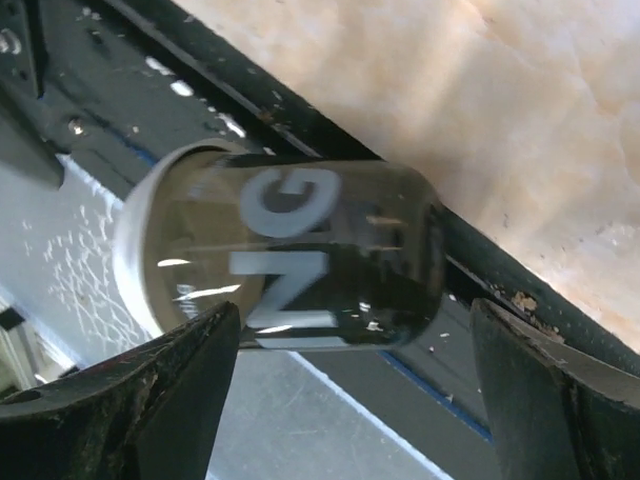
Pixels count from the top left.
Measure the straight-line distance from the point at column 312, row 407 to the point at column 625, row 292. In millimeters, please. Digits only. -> 221
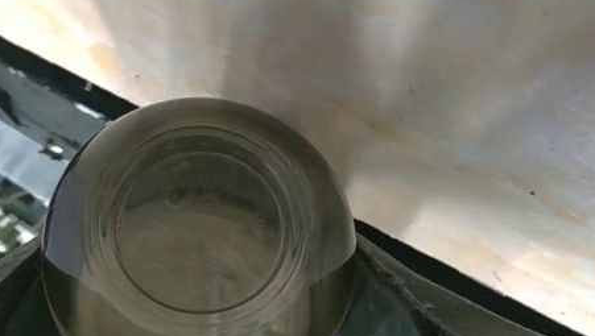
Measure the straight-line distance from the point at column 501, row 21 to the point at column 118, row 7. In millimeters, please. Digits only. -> 97
